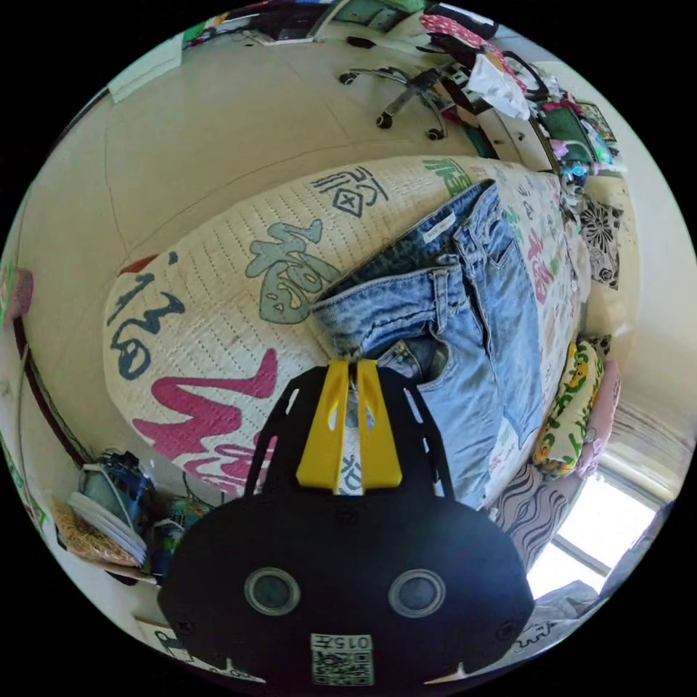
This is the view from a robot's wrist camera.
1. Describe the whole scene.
A fisheye view shows a bedroom with a pair of jeans lying on a bed whose pale cover has large colourful characters on it. A black gripper with two jaws reaches in from the bottom. A wheeled chair base and a cluttered desk area are at the top, and a bright window is at the lower right.
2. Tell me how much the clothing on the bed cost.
I can't tell what it cost from the photo.
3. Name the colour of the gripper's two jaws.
Yellow
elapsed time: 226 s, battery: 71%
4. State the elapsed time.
The elapsed time is 226 s.
5. What's the distance from my viewpoint to the bedspread at 217,291?
12.3 centimetres
6. Depth-wise, which is further back, point 345,287 or the blue jeans at 473,306?
The blue jeans at 473,306
